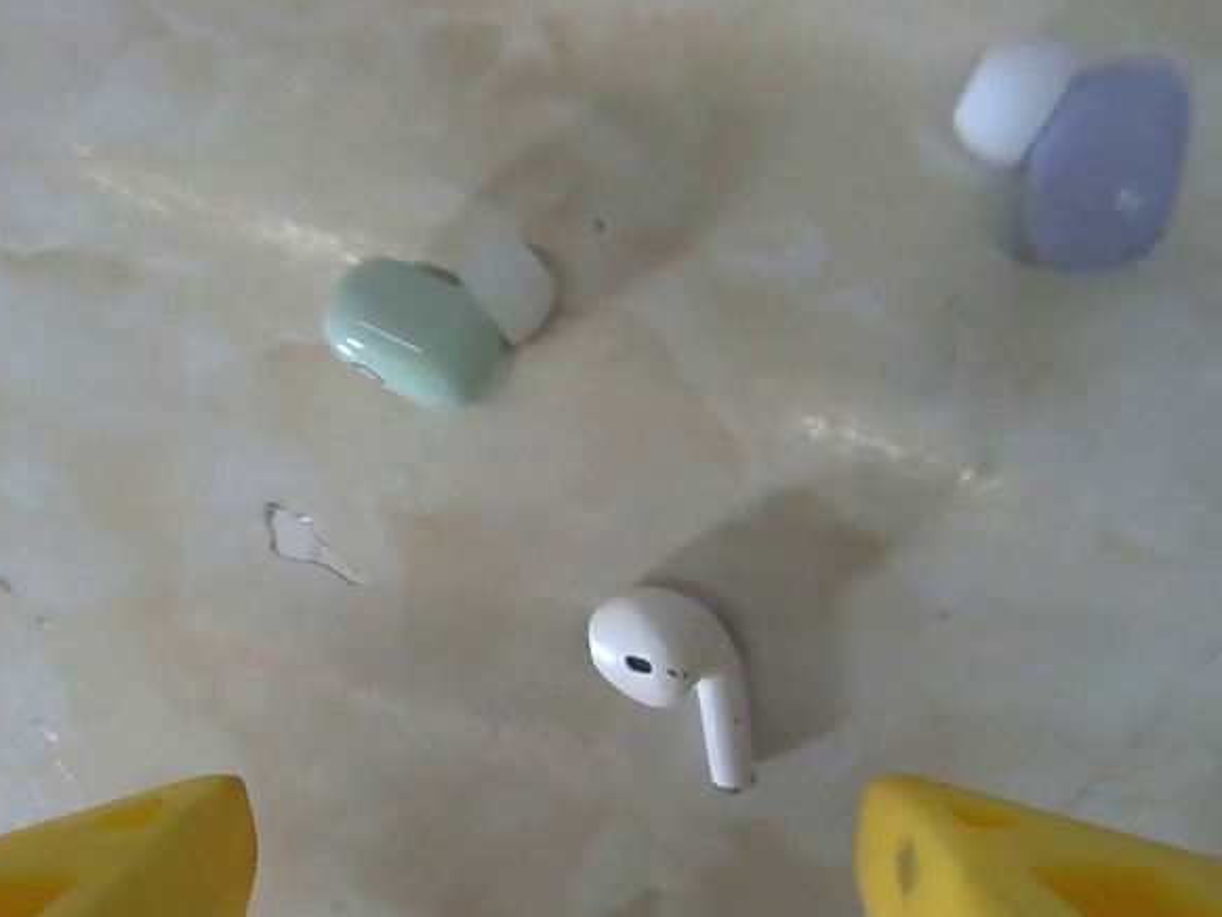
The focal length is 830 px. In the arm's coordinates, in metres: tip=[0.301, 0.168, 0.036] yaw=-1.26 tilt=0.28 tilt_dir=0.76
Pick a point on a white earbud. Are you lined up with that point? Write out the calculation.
White earbud: pixel (663, 648)
Going straight down, the gripper lands at: (575, 715)
Gap right in the picture ≈ 0.012 m
Gap up in the picture ≈ 0.014 m
Picture right, in the arm's axes = (cos(yaw), sin(yaw)) = (cos(-1.26), sin(-1.26)) = (0.306, -0.952)
Picture up, in the arm's axes = (-sin(yaw), cos(yaw)) = (0.952, 0.306)
Move = gap right * picture right + gap up * picture up = 0.012 * (0.306, -0.952) + 0.014 * (0.952, 0.306) = (0.017, -0.007) m
New position = tip + move = (0.301, 0.168) + (0.017, -0.007) = (0.318, 0.161) m
Distance to move = sqrt(0.017^2 + (-0.007)^2) = 0.018 m
Lined up (within 0.02 m)? 0.018 < 0.02, so yes
